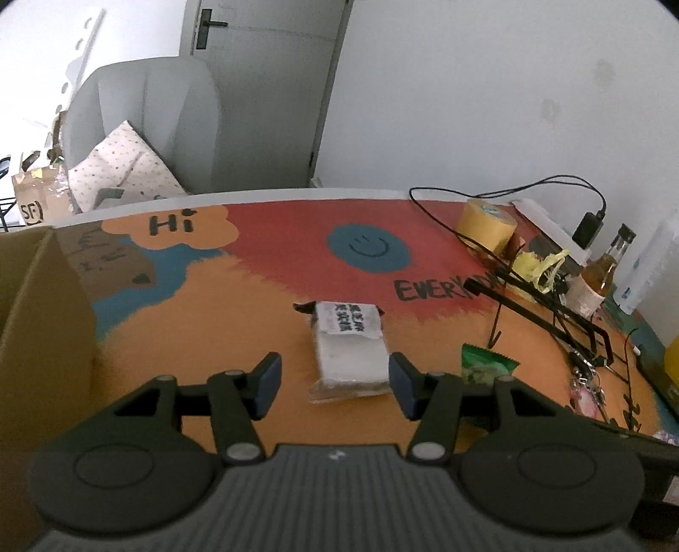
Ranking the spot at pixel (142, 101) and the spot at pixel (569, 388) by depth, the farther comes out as the spot at pixel (142, 101).
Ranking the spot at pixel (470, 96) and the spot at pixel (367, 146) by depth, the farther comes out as the spot at pixel (367, 146).
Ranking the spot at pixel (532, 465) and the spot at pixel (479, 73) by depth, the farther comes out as the spot at pixel (479, 73).
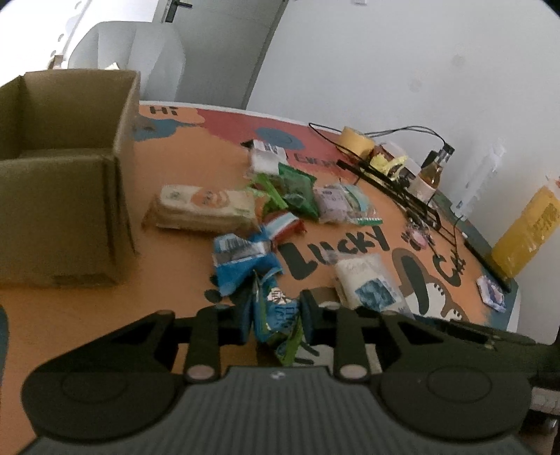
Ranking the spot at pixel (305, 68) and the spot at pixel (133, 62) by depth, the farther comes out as the spot at pixel (305, 68).
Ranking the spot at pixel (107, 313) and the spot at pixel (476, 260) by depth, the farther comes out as the spot at pixel (476, 260).
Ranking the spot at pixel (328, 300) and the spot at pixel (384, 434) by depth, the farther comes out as the spot at pixel (328, 300).
